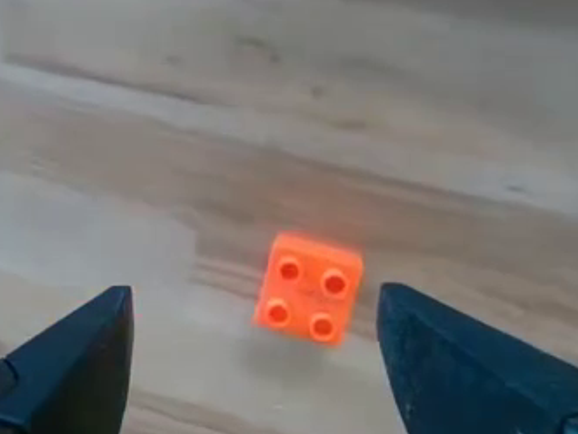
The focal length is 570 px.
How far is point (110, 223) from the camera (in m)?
0.236
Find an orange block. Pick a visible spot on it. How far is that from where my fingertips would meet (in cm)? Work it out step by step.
Where the fingertips would meet: pixel (265, 308), depth ≈ 10.9 cm
Orange block: pixel (312, 278), depth ≈ 20.1 cm
Ahead = object depth - fingertip depth = 20.1 - 10.9 = 9.2 cm
Right of the fingertips ≈ 2.6 cm
Down from the fingertips ≈ 0.5 cm
Total distance = √(ahead² + right² + down²) = √(9.2² + 2.6² + 0.5²) = 9.6 cm
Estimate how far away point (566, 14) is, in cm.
19.0
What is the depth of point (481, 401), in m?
0.073
